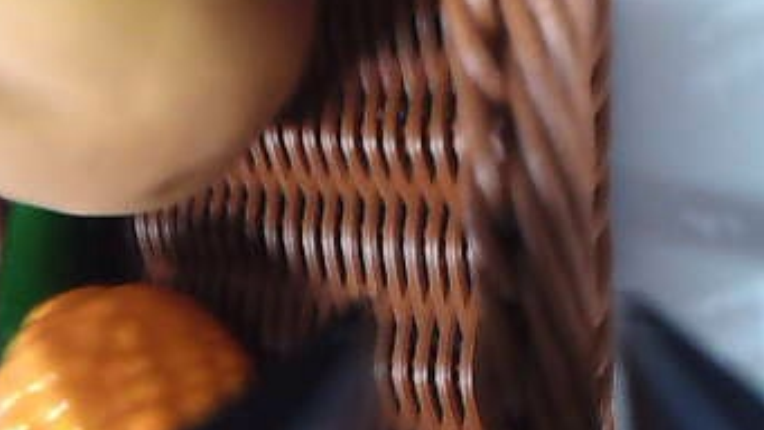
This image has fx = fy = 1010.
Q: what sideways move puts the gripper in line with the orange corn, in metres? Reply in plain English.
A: It comes to 0.067 metres left.
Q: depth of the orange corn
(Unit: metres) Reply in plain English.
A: The camera is 0.175 metres from the orange corn.
